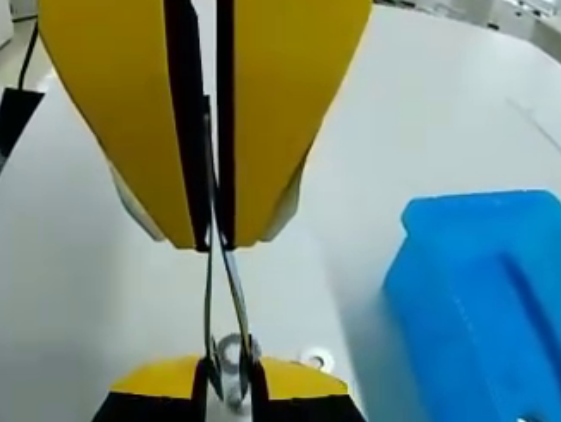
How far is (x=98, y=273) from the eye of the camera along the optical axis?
0.17 meters

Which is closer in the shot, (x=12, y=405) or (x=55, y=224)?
(x=12, y=405)

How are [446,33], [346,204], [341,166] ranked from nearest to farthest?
[346,204] → [341,166] → [446,33]

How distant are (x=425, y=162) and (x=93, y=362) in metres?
0.26

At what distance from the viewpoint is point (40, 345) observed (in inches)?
5.25

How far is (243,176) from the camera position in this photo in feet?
0.18

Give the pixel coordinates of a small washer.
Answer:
(231, 355)

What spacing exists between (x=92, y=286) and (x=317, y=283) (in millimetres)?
114

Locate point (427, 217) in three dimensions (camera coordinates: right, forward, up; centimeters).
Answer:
(6.6, 15.5, -0.4)

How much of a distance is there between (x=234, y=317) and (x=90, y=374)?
0.07 metres

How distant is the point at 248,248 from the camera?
19.3cm

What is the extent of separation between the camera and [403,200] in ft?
0.78

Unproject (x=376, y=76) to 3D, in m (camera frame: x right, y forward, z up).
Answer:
(0.113, 0.391, 0.152)

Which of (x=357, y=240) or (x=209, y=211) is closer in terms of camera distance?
(x=209, y=211)

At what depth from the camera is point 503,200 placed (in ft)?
0.55

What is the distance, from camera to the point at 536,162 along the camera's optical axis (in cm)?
31.0

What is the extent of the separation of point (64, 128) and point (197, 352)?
0.22 metres

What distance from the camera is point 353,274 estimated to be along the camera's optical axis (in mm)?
190

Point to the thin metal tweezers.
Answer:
[238, 293]
